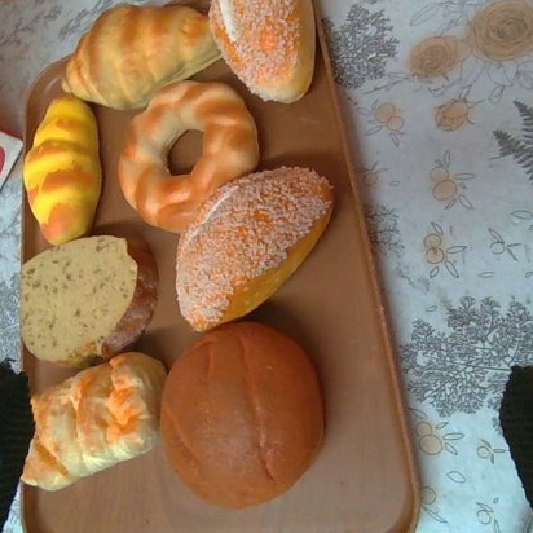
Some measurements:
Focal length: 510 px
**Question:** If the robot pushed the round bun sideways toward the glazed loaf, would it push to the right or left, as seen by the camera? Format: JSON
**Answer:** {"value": "left"}

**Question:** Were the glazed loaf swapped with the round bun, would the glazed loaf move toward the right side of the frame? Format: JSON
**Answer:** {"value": "yes"}

